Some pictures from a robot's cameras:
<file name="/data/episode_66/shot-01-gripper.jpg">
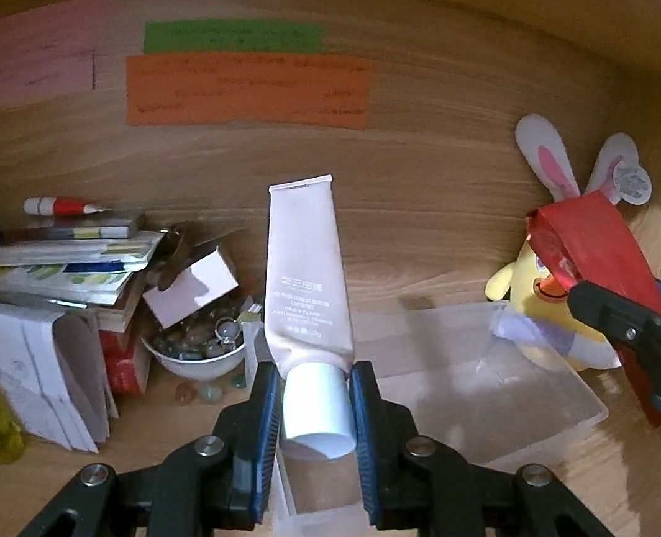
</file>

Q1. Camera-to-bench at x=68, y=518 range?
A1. ~4.7 centimetres

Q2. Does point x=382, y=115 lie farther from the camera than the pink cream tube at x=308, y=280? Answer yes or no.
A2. yes

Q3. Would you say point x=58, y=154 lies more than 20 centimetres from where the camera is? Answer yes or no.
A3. yes

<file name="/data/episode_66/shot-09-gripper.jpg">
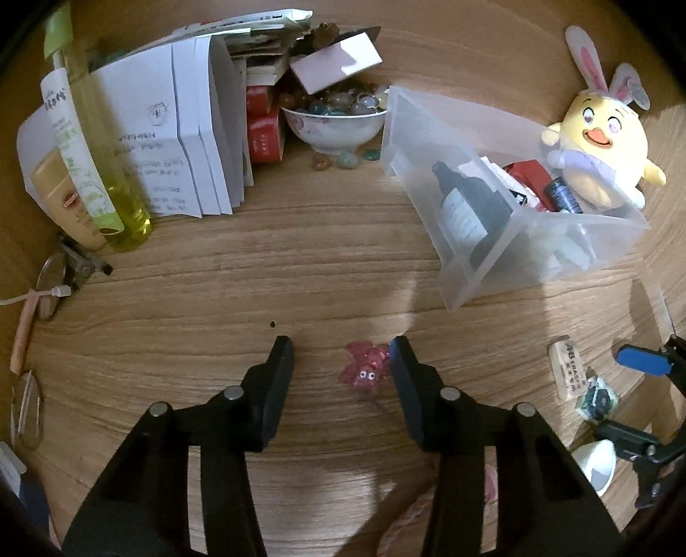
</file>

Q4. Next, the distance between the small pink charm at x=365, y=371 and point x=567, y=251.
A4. ~14.4 centimetres

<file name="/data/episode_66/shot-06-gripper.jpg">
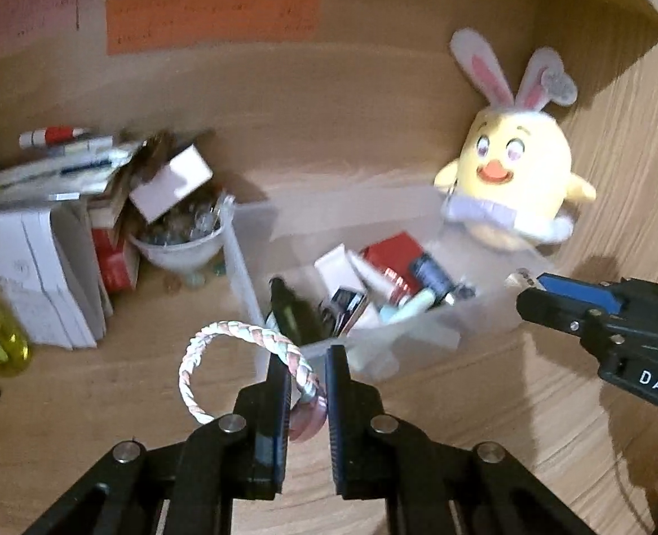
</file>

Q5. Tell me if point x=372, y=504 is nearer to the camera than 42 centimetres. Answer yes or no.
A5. yes

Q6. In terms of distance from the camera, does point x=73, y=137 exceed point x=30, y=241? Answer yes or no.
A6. yes

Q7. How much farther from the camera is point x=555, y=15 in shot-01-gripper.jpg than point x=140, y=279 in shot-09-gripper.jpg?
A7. 8.3 centimetres

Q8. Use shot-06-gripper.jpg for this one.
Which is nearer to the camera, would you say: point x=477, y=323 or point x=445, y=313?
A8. point x=445, y=313

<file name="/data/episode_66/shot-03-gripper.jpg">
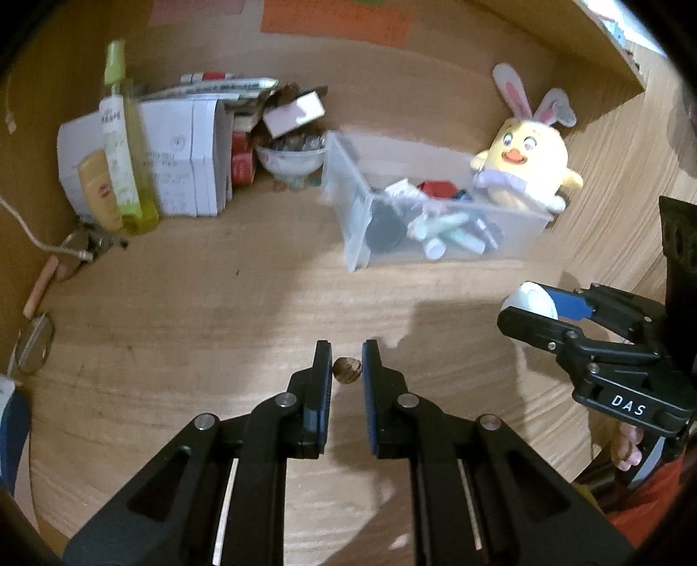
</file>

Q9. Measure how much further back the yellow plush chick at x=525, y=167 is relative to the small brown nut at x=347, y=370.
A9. ~19.8 centimetres

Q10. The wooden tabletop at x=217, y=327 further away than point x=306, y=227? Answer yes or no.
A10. no

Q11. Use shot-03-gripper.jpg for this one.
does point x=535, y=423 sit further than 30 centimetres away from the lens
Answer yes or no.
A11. no

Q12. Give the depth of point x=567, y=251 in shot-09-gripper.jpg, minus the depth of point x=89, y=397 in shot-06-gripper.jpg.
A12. -8.5 centimetres

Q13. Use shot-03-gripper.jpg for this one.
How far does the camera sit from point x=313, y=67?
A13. ~28.7 centimetres

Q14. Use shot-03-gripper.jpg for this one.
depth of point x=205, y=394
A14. ~14.4 centimetres

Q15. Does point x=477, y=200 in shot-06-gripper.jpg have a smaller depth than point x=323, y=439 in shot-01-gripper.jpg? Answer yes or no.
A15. no

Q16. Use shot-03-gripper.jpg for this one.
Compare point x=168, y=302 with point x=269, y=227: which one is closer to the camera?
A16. point x=168, y=302

